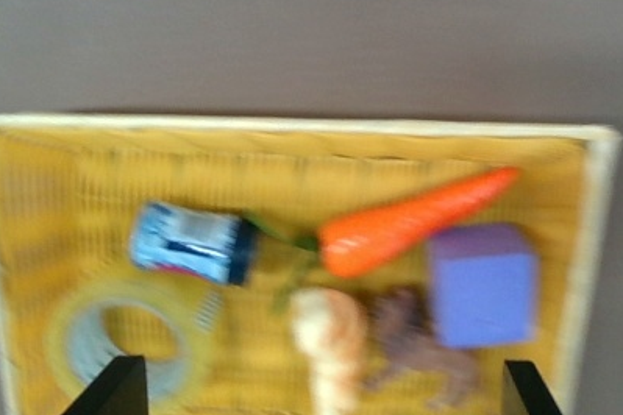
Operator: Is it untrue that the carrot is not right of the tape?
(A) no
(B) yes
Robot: B
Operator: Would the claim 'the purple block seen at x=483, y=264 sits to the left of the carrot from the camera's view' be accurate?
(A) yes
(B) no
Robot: B
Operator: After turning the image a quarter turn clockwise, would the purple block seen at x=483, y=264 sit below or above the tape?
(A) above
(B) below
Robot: B
